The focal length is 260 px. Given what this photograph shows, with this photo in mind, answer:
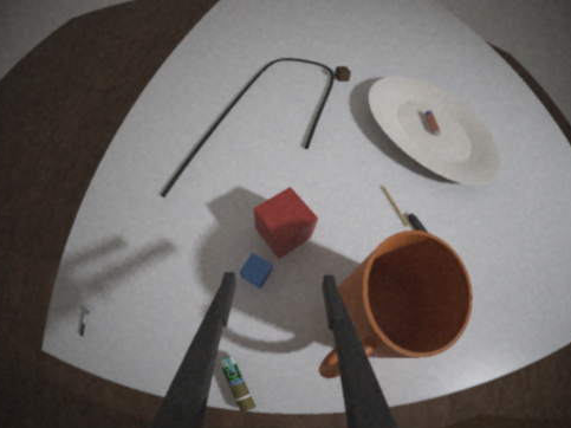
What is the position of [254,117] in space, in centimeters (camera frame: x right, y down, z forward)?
(-4.4, -13.6, 35.4)

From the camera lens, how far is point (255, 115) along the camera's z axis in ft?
1.17

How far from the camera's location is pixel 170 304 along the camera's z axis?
0.23m

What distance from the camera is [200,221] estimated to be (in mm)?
270

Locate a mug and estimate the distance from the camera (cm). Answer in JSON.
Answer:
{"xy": [406, 299], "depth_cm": 23.8}

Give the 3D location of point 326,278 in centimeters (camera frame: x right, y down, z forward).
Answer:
(2.3, 3.6, 14.4)

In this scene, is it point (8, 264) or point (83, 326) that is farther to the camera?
point (8, 264)

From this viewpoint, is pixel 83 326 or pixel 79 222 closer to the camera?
pixel 83 326

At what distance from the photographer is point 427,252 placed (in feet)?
0.61

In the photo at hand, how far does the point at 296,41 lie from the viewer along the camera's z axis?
0.49m

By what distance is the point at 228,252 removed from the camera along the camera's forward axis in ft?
0.84

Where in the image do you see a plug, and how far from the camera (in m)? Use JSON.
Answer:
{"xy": [416, 222], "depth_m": 0.280}

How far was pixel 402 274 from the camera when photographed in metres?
0.23

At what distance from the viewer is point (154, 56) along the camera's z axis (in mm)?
1768

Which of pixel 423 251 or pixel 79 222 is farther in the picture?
pixel 79 222

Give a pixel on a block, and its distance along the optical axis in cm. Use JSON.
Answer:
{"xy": [255, 270], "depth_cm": 22.7}

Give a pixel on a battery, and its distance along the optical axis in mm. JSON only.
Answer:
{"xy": [237, 383], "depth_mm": 184}

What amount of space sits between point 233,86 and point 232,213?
0.778 ft

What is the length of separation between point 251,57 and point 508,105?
0.67 meters

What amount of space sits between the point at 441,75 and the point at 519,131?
239 mm

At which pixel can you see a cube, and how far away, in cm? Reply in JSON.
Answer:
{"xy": [284, 221], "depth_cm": 23.0}

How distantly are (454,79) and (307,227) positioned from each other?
0.58m

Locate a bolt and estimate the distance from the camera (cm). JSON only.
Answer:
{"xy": [84, 322], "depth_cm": 19.8}
